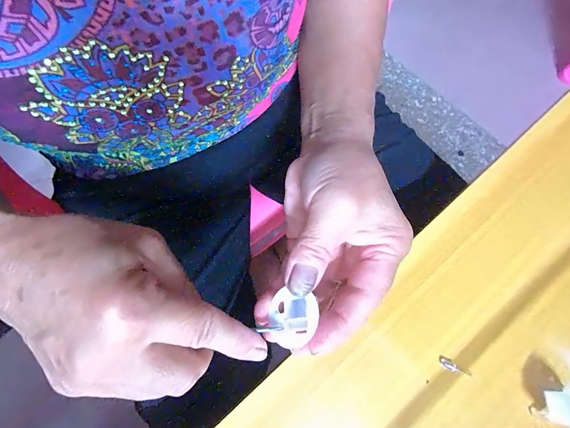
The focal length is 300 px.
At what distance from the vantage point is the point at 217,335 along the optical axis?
0.148 metres

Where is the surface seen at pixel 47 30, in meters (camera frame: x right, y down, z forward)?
(-0.106, -0.082, 0.134)

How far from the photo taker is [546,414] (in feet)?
0.662

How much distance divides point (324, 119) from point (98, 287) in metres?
0.162

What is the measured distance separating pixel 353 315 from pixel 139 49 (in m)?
0.173

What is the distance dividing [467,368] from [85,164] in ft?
1.116

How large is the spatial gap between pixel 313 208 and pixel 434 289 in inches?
5.52

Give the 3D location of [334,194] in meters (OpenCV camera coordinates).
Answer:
(0.025, -0.010, 0.152)

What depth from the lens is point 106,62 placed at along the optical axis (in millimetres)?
150

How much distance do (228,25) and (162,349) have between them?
166mm

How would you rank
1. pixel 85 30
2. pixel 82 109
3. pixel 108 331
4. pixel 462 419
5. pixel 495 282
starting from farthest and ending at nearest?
1. pixel 495 282
2. pixel 462 419
3. pixel 82 109
4. pixel 85 30
5. pixel 108 331

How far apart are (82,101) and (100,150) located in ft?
0.116

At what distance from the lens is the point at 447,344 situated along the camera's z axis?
221 mm

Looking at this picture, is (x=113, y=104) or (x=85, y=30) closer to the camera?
(x=85, y=30)

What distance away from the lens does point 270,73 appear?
0.187 metres

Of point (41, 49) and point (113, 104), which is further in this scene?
point (113, 104)

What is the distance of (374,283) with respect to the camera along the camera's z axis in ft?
0.520

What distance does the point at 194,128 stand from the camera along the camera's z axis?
0.635 feet

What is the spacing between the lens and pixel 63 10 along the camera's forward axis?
131 mm

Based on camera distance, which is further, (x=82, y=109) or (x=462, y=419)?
(x=462, y=419)

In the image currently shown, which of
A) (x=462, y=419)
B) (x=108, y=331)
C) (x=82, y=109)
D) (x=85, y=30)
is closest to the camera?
(x=108, y=331)

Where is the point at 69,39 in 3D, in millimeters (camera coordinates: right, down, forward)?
(-100, -81, 139)

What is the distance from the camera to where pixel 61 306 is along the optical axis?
12.0cm
